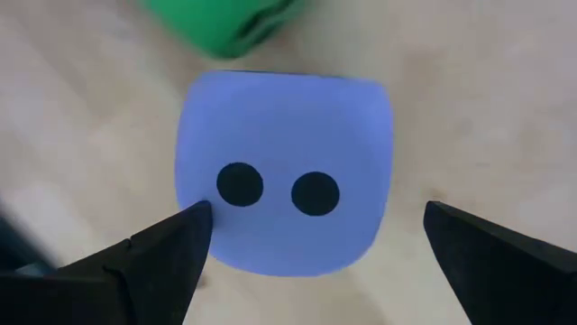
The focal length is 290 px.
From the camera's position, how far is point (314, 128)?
99 millimetres

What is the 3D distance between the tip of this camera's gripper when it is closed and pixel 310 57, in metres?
0.087

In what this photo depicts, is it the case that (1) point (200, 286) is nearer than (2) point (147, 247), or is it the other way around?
(2) point (147, 247)

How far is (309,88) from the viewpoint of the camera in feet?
0.322

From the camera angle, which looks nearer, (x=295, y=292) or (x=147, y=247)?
(x=147, y=247)

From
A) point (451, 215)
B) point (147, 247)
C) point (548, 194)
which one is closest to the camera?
point (147, 247)

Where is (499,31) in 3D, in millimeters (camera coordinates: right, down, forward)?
(111, -70, 153)

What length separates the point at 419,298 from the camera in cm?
20.3

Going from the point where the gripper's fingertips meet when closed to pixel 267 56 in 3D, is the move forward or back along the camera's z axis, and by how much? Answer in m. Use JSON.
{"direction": "forward", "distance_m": 0.044}

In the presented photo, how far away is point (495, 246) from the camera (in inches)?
2.90

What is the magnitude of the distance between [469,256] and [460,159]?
0.107 meters

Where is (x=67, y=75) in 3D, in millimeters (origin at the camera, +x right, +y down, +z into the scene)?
(-117, -47, 153)

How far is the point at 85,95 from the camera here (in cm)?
15.6

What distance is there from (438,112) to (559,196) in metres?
0.101

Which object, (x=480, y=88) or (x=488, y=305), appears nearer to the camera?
(x=488, y=305)

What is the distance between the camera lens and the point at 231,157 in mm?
103

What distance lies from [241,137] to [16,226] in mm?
174

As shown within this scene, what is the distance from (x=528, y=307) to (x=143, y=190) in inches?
6.98

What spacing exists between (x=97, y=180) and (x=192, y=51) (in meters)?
0.094

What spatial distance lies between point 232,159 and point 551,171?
0.641 feet

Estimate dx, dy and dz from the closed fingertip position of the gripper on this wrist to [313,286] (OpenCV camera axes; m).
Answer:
(0.006, 0.064, 0.088)

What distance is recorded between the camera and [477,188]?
17.9 centimetres

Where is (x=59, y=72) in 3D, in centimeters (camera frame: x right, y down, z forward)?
(-12.0, -4.8, 15.2)

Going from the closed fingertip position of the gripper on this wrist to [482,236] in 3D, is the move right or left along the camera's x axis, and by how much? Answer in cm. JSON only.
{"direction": "right", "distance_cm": 4.1}

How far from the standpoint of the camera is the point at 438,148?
6.73 inches

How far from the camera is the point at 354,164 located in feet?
0.330

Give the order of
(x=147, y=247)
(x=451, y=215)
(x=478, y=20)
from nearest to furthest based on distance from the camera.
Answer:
(x=147, y=247) → (x=451, y=215) → (x=478, y=20)
